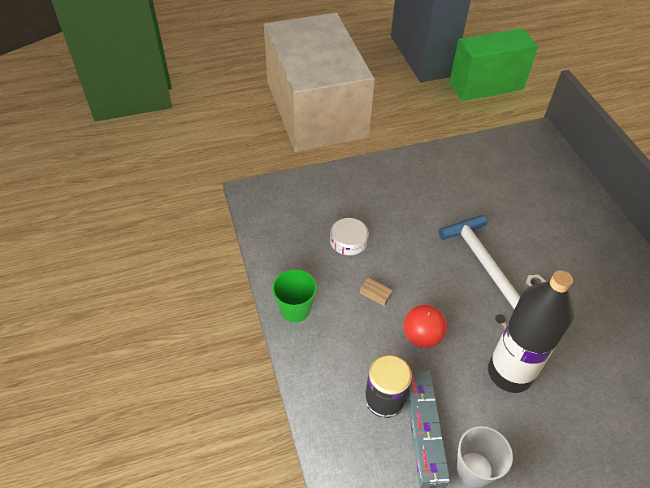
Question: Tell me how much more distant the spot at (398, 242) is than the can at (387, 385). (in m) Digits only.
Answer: 0.3

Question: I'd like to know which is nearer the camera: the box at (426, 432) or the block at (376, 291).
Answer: box

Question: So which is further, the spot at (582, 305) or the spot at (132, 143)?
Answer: spot at (132, 143)

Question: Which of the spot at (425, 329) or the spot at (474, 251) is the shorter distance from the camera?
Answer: spot at (425, 329)

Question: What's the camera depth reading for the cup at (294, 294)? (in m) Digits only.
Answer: 1.3

